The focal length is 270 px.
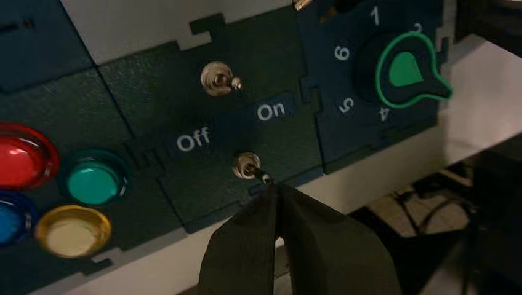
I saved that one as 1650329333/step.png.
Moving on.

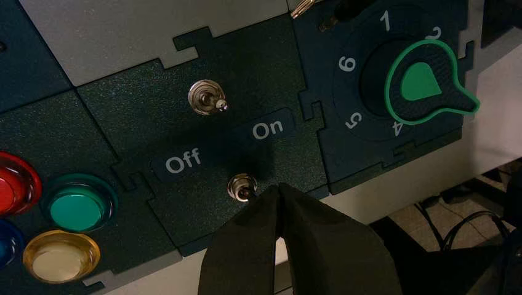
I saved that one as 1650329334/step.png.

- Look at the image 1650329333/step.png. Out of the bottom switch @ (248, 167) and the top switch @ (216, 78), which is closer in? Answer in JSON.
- {"result": "top switch"}
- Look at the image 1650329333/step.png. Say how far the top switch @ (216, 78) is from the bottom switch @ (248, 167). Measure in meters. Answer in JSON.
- {"result_m": 0.055}
